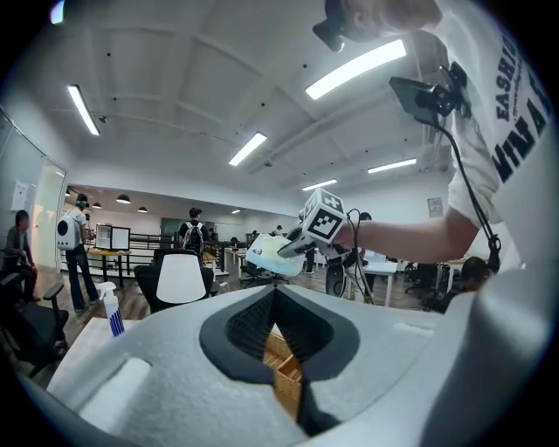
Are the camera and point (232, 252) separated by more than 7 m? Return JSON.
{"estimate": false}

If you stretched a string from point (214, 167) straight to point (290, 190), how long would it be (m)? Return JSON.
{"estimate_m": 3.22}

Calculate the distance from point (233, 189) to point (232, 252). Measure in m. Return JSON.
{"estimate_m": 1.96}

